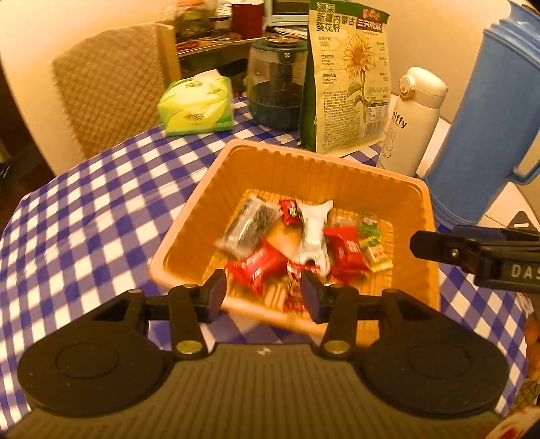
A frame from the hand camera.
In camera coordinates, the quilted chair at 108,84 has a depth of 727mm.
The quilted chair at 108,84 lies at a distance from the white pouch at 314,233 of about 931mm.
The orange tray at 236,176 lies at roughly 333mm from the camera.
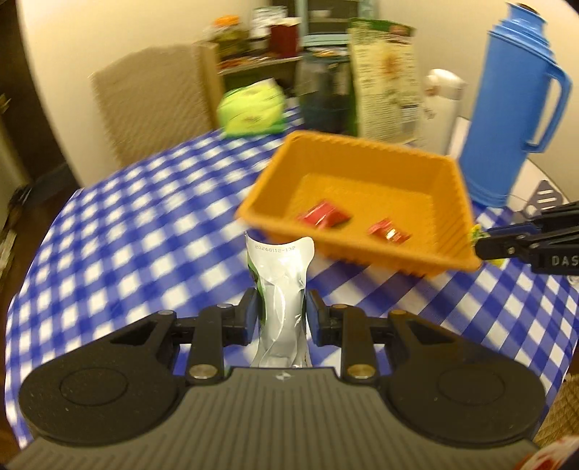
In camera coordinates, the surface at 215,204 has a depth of 405mm.
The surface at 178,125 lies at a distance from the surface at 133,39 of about 486mm.
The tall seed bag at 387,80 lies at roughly 435mm from the camera.
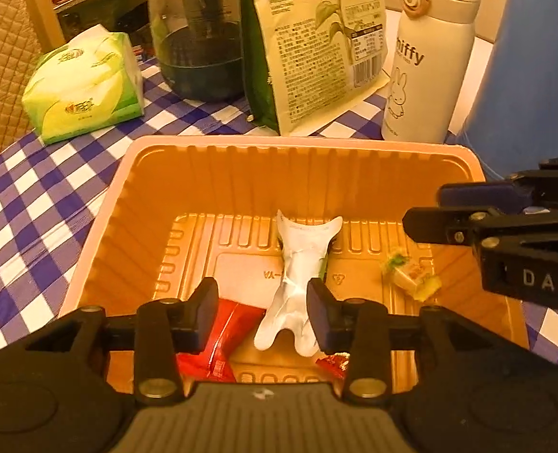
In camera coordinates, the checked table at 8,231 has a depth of 289mm.
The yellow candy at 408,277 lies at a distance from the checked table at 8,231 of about 370mm.
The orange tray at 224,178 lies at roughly 275mm from the camera.
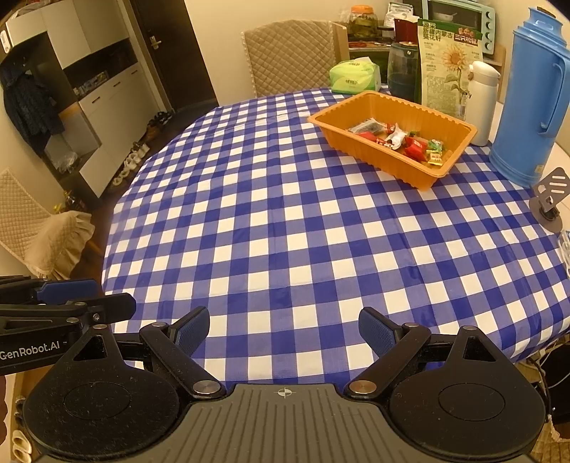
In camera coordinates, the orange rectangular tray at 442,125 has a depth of 424mm.
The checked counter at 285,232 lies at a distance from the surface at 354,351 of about 196mm.
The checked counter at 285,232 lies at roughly 388mm from the camera.
